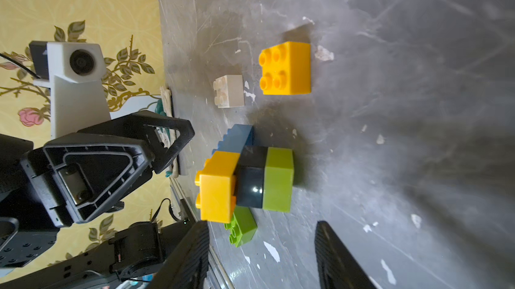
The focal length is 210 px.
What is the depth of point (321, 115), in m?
0.14
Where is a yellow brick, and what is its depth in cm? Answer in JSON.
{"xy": [284, 61], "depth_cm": 13.5}
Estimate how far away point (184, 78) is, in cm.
44.6
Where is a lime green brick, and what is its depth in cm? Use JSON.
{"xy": [278, 183], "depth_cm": 13.9}
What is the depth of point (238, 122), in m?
0.24
